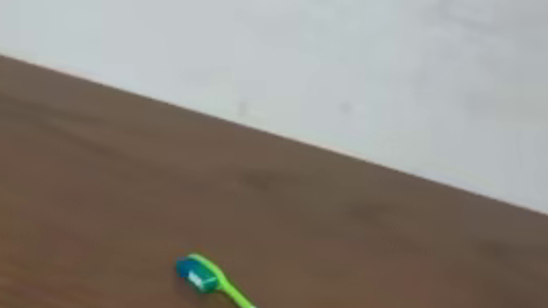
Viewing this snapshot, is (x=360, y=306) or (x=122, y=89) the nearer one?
(x=360, y=306)

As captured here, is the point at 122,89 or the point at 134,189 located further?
the point at 122,89

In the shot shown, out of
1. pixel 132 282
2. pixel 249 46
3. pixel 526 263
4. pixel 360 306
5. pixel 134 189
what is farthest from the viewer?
pixel 249 46

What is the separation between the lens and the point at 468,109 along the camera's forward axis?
0.597 meters

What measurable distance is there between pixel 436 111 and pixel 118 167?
28.2 centimetres

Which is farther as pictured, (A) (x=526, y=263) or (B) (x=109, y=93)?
(B) (x=109, y=93)

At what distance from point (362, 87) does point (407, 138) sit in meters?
0.064

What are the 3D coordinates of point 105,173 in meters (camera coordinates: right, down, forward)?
(-0.123, 0.015, 0.485)

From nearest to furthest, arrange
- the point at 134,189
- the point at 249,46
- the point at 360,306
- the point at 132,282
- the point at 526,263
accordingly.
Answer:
the point at 132,282 → the point at 360,306 → the point at 134,189 → the point at 526,263 → the point at 249,46

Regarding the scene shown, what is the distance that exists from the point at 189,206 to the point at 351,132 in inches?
7.91

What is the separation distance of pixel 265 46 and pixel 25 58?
22.5 centimetres

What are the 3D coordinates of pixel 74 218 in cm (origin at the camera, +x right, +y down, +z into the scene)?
(-12.9, 4.2, 42.3)

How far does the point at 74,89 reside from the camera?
1.967 feet

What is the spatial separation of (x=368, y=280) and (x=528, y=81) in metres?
0.246

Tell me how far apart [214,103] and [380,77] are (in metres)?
0.150

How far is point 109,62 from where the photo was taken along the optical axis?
24.25 inches

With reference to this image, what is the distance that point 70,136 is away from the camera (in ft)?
1.702

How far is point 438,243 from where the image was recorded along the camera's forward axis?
52.4 cm

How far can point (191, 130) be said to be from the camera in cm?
58.9

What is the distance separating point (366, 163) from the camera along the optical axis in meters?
0.626

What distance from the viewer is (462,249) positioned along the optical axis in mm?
527

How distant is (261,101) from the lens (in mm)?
615

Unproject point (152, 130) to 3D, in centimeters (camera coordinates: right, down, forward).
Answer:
(-10.3, -1.9, 56.9)
